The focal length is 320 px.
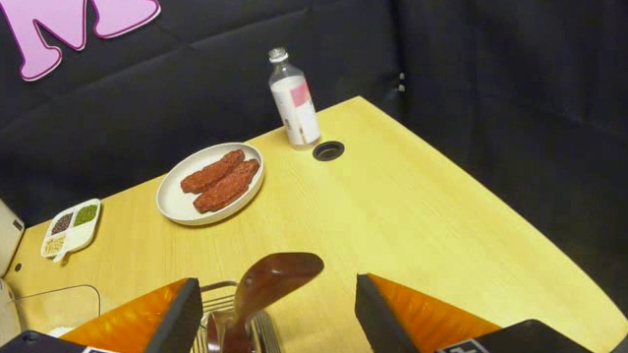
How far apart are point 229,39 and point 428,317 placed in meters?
0.673

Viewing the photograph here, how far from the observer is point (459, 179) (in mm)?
388

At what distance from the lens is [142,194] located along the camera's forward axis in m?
0.553

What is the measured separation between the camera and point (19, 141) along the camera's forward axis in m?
0.487

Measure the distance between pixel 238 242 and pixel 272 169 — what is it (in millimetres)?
165

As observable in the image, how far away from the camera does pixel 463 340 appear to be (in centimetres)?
8.3

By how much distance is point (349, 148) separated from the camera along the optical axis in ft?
1.666

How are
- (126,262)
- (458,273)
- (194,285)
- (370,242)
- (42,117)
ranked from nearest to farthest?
(194,285), (458,273), (370,242), (126,262), (42,117)

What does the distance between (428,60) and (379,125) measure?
1.213 ft

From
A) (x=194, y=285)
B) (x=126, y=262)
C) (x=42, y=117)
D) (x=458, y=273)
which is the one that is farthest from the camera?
(x=42, y=117)

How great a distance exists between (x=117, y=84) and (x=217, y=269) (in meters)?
0.493

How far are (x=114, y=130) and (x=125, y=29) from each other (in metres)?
0.259

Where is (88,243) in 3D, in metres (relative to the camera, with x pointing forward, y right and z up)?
(0.453, -0.398, -0.152)

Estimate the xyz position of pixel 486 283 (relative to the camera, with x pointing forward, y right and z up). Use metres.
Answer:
(0.264, 0.174, -0.124)

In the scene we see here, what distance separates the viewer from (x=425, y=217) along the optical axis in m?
0.357

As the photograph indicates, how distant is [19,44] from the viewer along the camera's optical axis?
14.93 inches

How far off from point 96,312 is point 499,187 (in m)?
0.970

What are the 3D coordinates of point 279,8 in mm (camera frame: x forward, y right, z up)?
(606, -67, 423)

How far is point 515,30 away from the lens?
51.2 cm

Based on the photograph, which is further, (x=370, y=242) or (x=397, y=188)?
(x=397, y=188)

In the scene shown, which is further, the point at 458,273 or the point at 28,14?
the point at 28,14

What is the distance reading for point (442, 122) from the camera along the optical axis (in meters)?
0.840
